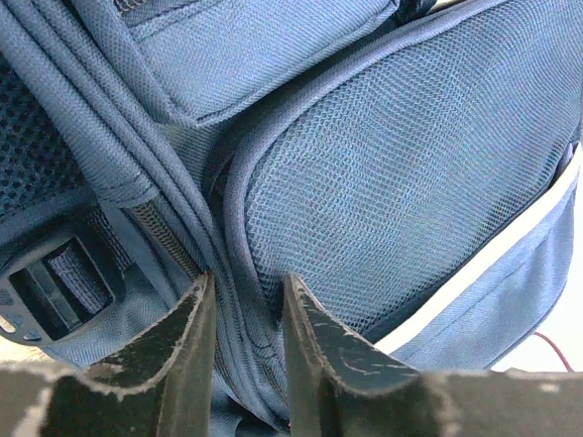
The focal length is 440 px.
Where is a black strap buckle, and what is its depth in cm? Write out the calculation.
Location: (57, 290)
Endpoints: (24, 251), (83, 332)
Apparent size = sqrt((83 - 24)**2 + (332 - 251)**2) = 100 px
Real size ~ 3.4 cm
Depth = focal length * real size / apparent size = 440 * 3.4 / 100 = 15.0 cm
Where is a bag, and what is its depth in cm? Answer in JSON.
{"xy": [99, 142], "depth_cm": 11.1}
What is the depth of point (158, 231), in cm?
13.0
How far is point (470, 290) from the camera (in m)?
0.22
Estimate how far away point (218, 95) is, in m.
0.12
